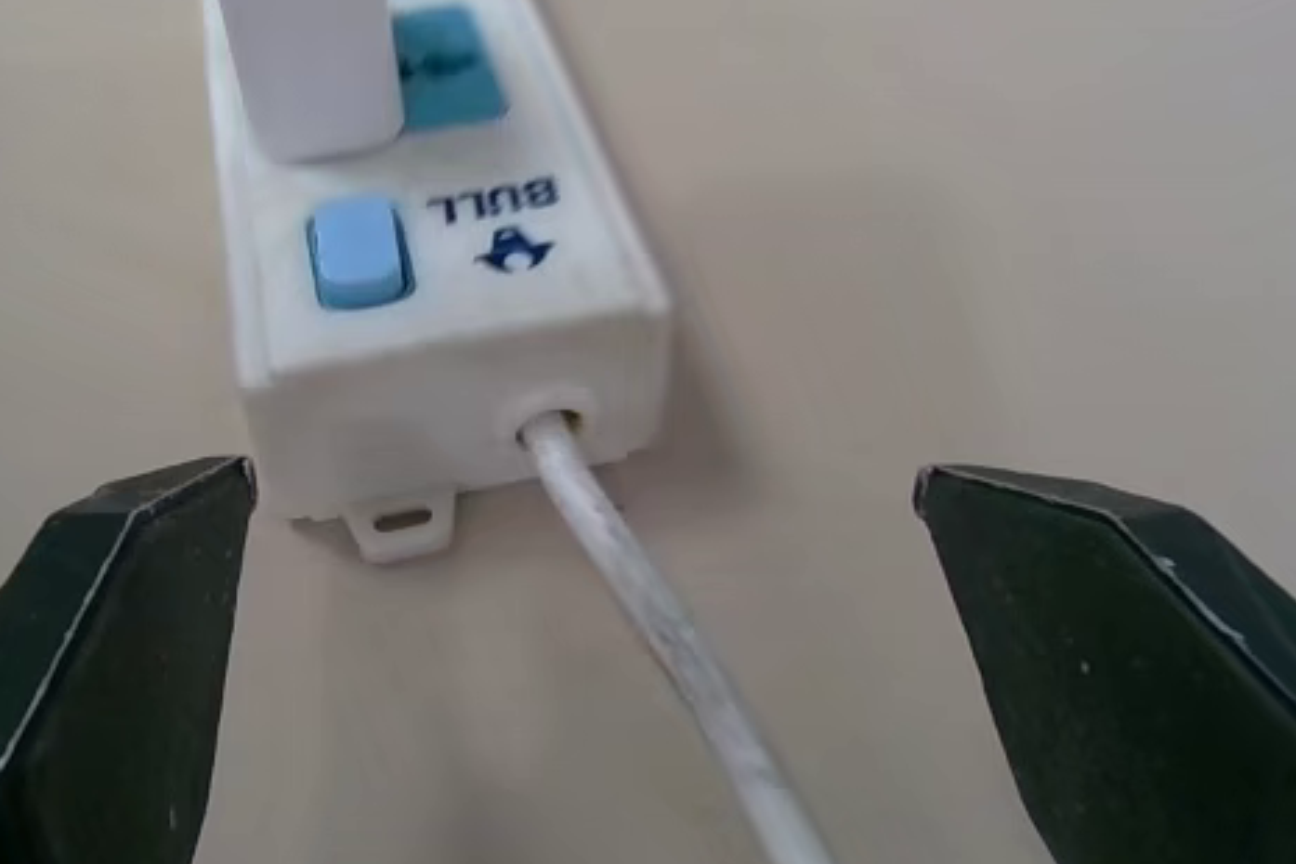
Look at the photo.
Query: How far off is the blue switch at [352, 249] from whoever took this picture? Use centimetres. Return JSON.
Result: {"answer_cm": 13.8}
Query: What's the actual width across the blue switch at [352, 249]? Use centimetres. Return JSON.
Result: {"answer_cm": 1.2}
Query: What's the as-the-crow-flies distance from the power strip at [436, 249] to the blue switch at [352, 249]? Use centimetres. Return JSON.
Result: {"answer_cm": 1.1}
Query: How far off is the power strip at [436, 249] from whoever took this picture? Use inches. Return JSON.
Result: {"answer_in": 5.6}
